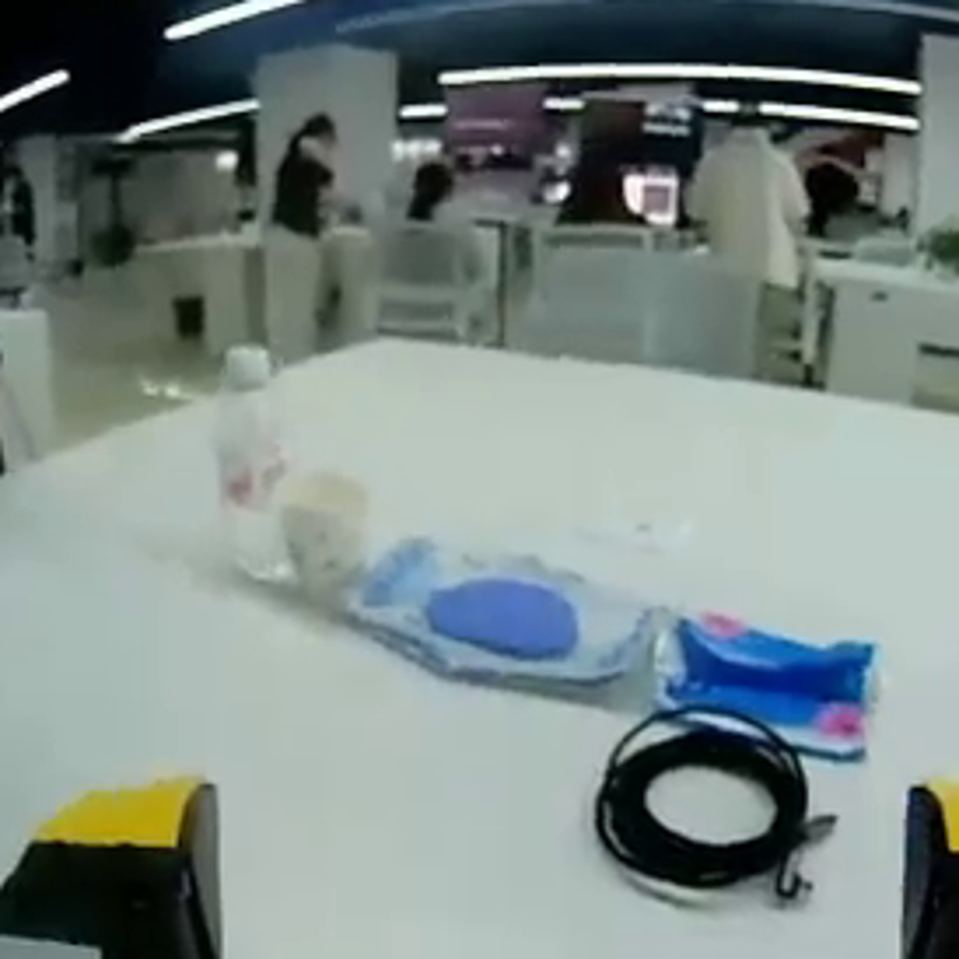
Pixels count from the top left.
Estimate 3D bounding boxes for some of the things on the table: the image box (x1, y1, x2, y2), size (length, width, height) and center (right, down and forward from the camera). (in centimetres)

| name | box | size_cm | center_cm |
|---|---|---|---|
| coiled black cable | [595, 707, 836, 903] | [11.3, 11.1, 1.7] | [11.6, 16.3, 34.2] |

